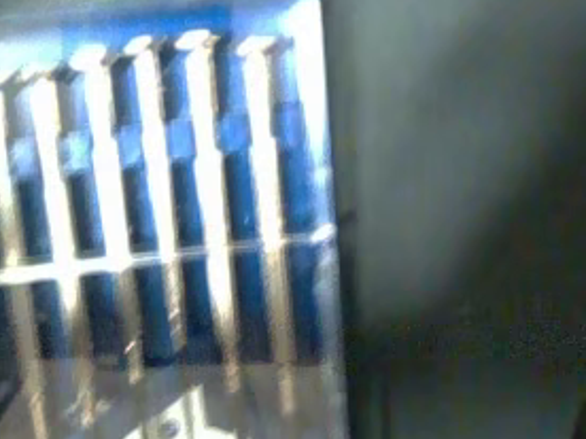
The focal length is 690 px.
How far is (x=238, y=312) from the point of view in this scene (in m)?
0.141

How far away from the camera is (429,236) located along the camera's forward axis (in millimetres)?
151

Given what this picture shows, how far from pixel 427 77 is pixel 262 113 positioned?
0.115 ft

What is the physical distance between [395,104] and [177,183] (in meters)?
0.047

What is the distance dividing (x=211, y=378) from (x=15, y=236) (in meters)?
0.050

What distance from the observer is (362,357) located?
15.4 cm

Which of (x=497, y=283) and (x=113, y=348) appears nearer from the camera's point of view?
(x=113, y=348)

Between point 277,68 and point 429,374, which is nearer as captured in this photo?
point 277,68

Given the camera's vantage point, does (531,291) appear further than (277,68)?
Yes

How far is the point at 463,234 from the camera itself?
0.502 feet

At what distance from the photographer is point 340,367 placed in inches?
6.00

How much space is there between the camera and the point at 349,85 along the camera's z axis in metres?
0.140

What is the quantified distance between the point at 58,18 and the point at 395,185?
75 millimetres

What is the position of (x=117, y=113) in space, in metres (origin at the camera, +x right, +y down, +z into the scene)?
(-0.033, -0.020, 0.127)

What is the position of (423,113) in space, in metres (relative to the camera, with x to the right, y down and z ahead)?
(0.026, -0.022, 0.145)

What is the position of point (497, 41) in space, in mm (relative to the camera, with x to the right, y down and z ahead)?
(40, -36, 145)

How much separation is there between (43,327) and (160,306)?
2.4 cm

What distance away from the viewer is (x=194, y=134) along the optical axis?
13.1cm

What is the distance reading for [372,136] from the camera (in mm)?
144

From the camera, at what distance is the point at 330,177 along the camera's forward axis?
143mm

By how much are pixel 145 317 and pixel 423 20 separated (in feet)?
0.266
